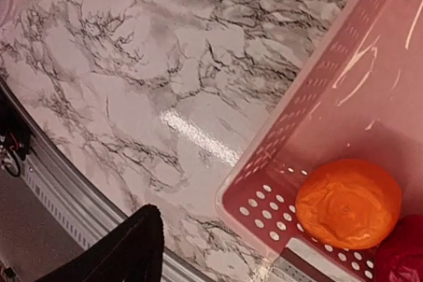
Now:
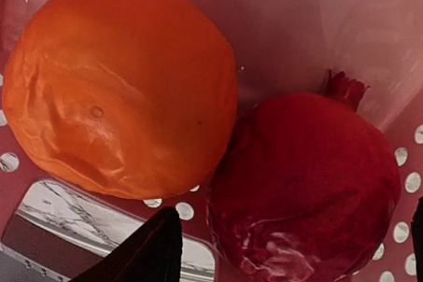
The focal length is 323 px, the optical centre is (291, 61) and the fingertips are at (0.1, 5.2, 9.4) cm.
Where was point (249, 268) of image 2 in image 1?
[389, 280]
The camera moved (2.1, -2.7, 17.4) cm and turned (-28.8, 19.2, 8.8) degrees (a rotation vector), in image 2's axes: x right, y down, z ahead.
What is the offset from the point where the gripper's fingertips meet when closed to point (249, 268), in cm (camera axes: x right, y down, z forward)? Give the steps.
Match in image 1: (389, 280)
Lens distortion: too large to triangulate
Depth ≈ 8.5 cm
Right of the camera ≈ -1.3 cm
Down from the camera ≈ 6.4 cm
Offset = (right, down, depth) - fingertips = (-1.3, 6.4, 8.5) - (0.1, 5.2, 9.4) = (-1.4, 1.2, -0.9) cm
Is that point where the fingertips would close? yes
